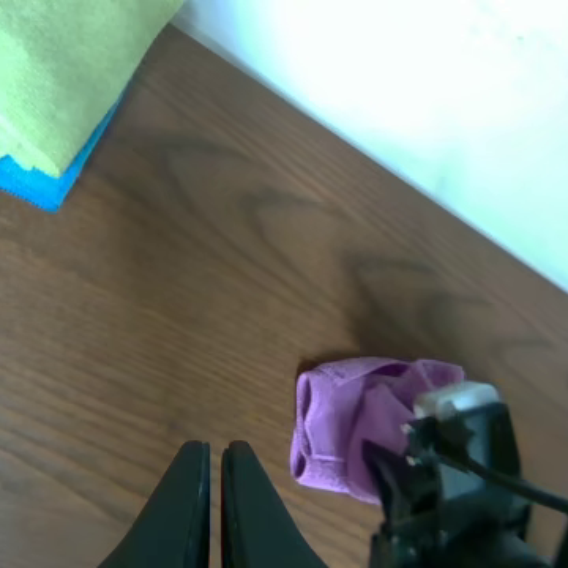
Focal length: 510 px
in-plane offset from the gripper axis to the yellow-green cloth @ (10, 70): 10.1 centimeters to the left; 5.7 centimeters up
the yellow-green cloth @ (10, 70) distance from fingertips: 23.5 centimeters
